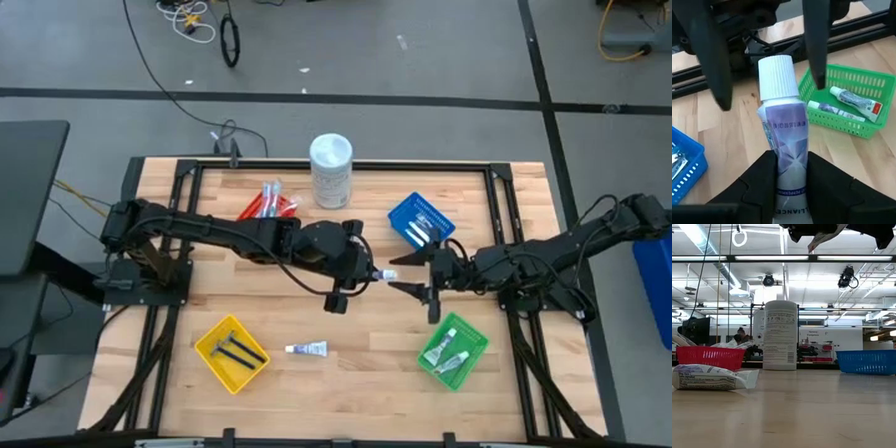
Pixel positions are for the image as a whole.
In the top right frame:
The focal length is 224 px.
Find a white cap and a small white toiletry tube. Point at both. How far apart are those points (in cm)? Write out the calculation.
White cap: pixel (775, 72), depth: about 9.1 cm
Small white toiletry tube: pixel (782, 125), depth: about 8.8 cm
Offset across the image: about 2.2 cm
Depth offset = 9.1 - 8.8 = 0.3 cm
Total distance = sqrt(offset across the image^2 + depth offset^2) = sqrt(2.2^2 + 0.3^2) = 2.2 cm
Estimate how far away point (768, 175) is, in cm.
7.9
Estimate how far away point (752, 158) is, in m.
0.393
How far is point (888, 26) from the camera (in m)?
0.499
